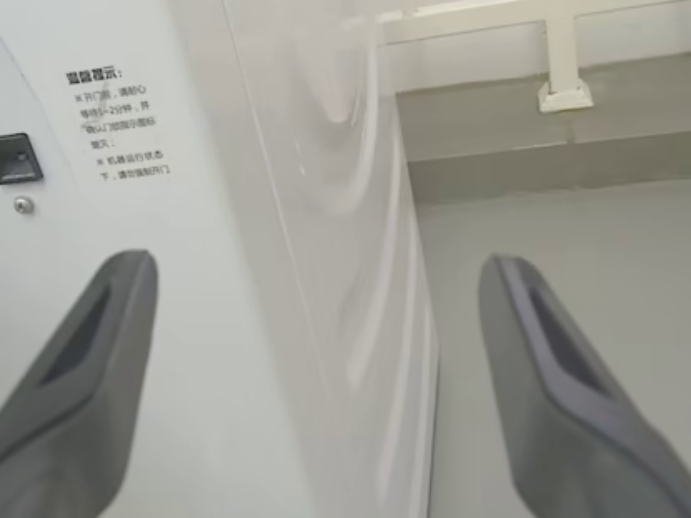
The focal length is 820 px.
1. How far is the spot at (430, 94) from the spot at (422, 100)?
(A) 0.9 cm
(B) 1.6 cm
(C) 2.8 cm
(C)
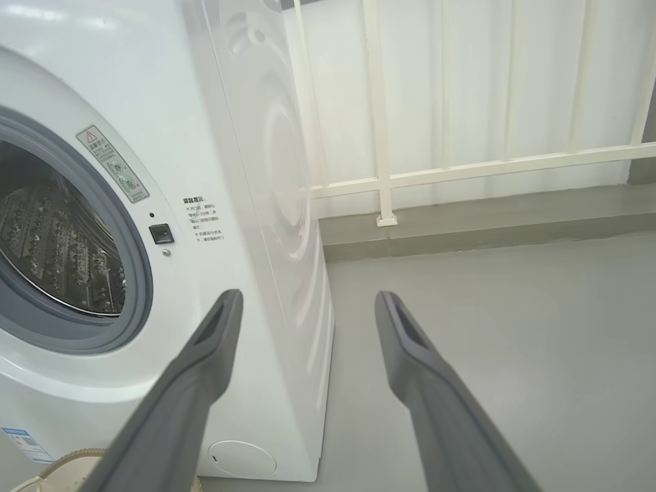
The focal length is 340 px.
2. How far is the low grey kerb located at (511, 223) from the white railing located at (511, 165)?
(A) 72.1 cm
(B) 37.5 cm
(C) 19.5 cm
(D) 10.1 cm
(C)
